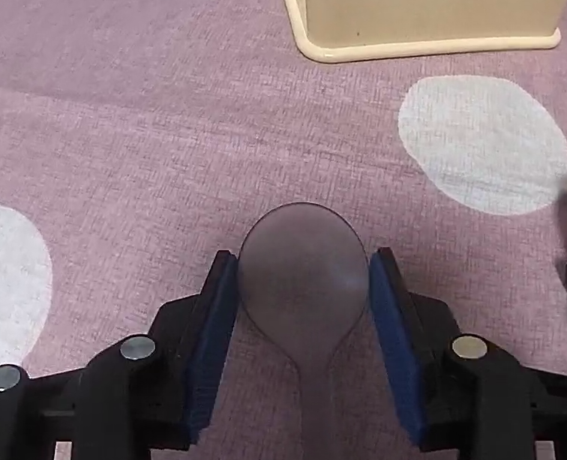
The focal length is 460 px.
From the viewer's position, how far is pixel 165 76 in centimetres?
17.4

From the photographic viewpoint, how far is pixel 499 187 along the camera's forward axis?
0.145 meters

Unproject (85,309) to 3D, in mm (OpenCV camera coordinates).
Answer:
(-59, 26, 129)

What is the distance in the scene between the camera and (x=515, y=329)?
122mm

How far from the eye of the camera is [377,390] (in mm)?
117

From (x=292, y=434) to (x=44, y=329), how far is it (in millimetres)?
78

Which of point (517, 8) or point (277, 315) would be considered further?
point (517, 8)

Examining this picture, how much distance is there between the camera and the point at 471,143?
0.504 ft

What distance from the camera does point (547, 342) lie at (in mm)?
119

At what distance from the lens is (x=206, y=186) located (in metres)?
0.149

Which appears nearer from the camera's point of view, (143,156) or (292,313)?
(292,313)

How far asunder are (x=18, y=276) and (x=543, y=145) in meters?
0.192

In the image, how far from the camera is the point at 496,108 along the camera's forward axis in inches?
6.34

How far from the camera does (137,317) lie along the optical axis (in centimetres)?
12.8

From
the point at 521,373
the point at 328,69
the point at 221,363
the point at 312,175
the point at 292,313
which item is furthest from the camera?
the point at 328,69

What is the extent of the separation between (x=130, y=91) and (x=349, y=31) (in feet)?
0.296

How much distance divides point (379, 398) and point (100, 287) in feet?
0.283

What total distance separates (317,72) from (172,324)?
119 mm

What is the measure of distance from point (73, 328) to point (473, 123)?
0.505 ft

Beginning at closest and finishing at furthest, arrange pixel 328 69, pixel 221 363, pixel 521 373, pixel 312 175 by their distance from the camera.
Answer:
pixel 521 373 < pixel 221 363 < pixel 312 175 < pixel 328 69

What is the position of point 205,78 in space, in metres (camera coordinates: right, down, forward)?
(-0.031, -0.059, 0.173)

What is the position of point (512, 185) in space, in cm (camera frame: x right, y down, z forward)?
(7.9, -1.3, 14.5)

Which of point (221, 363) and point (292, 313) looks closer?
point (221, 363)
